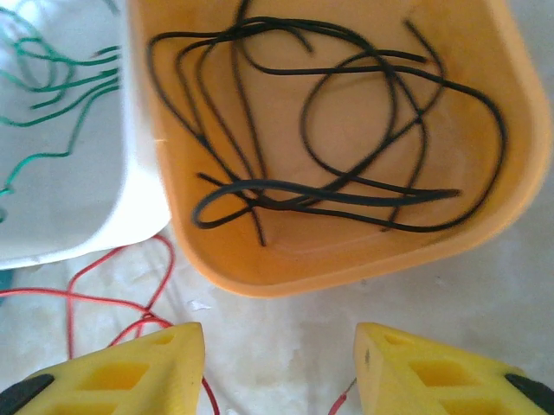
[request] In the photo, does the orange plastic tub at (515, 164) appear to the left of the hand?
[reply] Nope.
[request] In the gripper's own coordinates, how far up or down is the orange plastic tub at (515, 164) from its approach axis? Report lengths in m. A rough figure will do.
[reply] Up: 0.03 m.
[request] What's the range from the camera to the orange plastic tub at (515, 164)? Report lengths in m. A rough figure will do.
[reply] 0.13 m.
